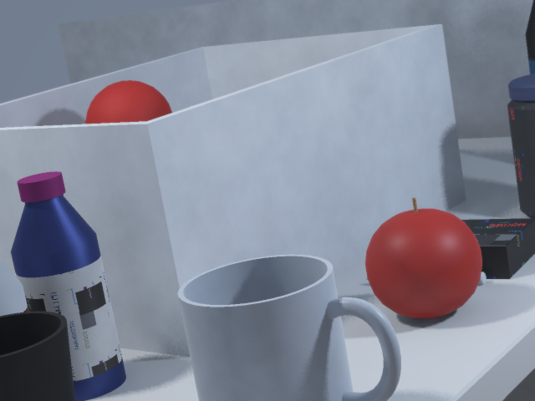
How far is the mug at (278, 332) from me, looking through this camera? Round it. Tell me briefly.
Estimated at 25 inches.
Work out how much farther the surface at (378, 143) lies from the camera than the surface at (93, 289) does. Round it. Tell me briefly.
Close to 9 inches.
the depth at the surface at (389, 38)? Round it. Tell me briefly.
44 inches, roughly.
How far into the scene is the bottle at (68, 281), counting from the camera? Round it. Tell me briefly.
Somewhere near 31 inches.
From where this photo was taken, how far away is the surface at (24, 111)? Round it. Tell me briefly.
About 43 inches from the camera.
